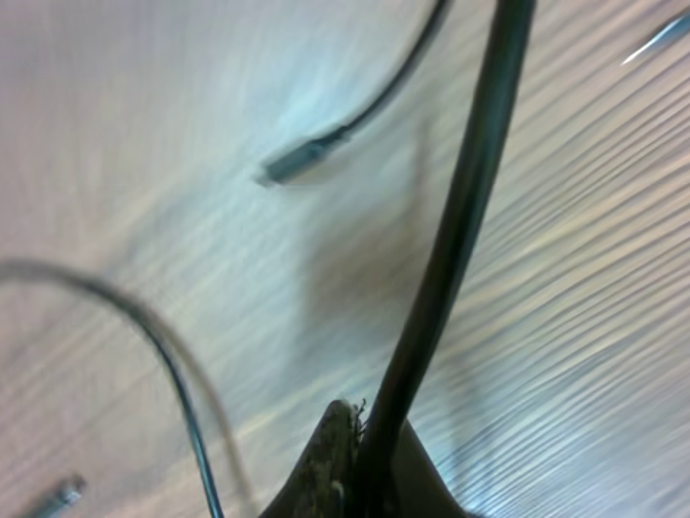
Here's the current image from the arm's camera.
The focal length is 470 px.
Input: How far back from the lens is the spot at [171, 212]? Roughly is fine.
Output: 0.22 metres
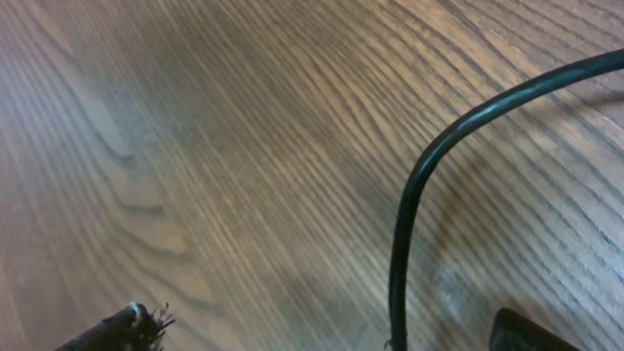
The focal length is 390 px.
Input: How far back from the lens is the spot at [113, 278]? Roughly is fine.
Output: 0.21 metres
